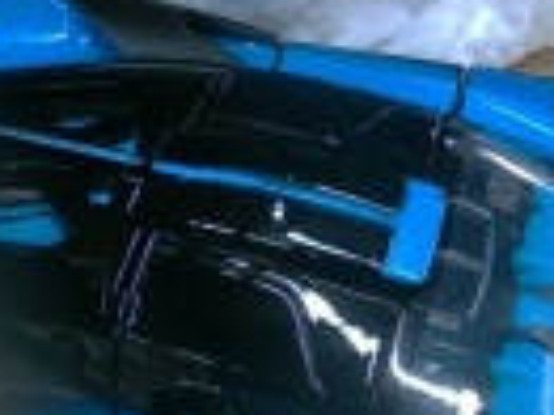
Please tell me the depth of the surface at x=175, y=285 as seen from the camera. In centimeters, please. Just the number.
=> 9.3
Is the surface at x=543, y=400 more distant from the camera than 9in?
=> No
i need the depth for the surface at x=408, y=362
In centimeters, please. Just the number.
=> 9.0
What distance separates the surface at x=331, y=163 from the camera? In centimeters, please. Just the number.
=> 9.7
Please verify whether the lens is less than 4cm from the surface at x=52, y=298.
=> No
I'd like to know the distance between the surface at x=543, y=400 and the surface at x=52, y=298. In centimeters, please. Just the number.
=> 5.0
